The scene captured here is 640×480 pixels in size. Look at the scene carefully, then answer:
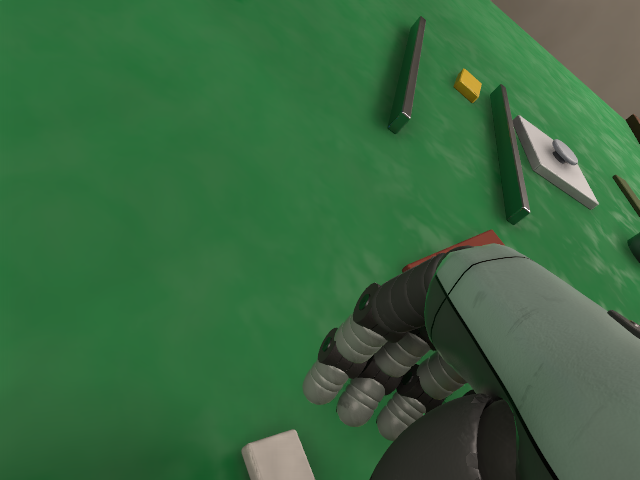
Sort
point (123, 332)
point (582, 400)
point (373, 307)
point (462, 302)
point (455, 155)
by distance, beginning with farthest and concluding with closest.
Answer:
point (455, 155), point (123, 332), point (373, 307), point (462, 302), point (582, 400)

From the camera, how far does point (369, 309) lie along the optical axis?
0.174m

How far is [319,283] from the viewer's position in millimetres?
298

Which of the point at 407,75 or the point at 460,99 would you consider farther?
the point at 460,99

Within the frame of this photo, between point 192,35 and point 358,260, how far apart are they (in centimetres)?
20.5

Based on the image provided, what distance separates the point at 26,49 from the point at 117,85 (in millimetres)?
47

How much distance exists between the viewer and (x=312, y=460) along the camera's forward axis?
0.226m

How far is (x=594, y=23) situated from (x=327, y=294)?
8.001 feet

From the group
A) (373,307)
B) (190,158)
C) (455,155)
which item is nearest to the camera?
(373,307)

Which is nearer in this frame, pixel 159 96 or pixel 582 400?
pixel 582 400

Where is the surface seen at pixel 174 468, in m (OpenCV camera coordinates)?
(-0.053, 0.083, 0.191)

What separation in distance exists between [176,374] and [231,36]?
0.965 ft

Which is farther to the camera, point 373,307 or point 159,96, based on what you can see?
point 159,96

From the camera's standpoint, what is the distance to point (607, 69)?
7.604 feet

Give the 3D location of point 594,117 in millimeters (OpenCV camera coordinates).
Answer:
(607, -271, 1157)

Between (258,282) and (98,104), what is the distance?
129mm

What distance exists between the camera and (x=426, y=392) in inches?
7.76

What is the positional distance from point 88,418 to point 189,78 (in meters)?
0.234

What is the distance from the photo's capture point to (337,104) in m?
0.450

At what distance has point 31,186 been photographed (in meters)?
0.227

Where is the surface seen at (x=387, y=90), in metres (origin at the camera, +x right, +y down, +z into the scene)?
(0.069, -0.153, 0.537)

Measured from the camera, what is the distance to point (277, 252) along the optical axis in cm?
29.3

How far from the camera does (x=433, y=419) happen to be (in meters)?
0.100
